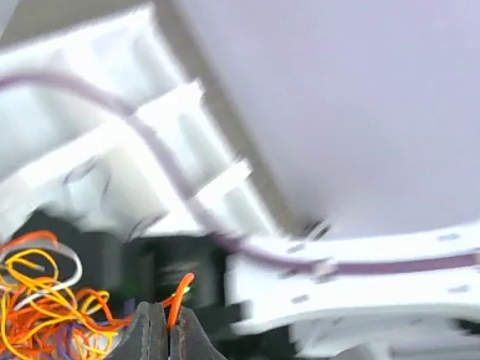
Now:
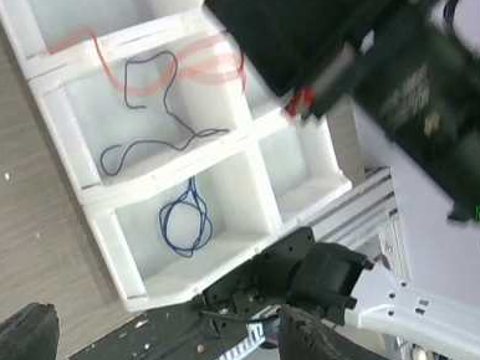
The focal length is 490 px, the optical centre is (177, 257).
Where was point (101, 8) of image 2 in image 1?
[33, 142]
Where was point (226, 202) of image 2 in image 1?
hidden
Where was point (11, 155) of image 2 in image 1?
out of view
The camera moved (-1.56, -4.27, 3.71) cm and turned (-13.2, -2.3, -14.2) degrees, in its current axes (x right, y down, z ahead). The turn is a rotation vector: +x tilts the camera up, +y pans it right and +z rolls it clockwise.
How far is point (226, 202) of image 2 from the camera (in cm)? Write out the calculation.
Same point in image 1: hidden, so can't triangulate
Depth ≈ 56.9 cm
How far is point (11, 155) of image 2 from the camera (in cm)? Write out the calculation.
Same point in image 1: out of view, so can't triangulate
Depth ≈ 45.2 cm
